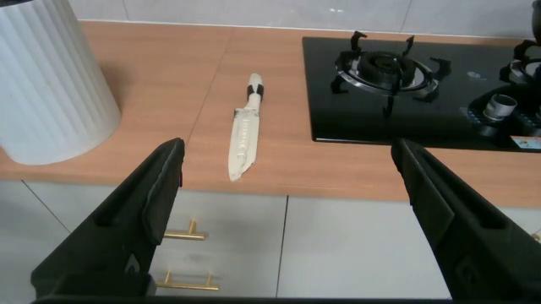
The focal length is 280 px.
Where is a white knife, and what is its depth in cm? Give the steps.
Pixel: (244, 129)
Endpoints: (232, 126), (259, 129)
Span in the image = sqrt((259 - 232)^2 + (129 - 126)^2) = 27 px
True span ≈ 3.9 cm
Depth = focal length * true span / span in the image = 280 * 3.9 / 27 = 40.4 cm
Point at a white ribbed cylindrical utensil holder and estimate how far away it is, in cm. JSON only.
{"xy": [46, 80], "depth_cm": 32.6}
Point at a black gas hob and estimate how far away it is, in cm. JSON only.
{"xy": [406, 84], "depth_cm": 52.0}
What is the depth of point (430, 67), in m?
0.57
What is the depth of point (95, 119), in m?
0.39
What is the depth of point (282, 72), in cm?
52.4
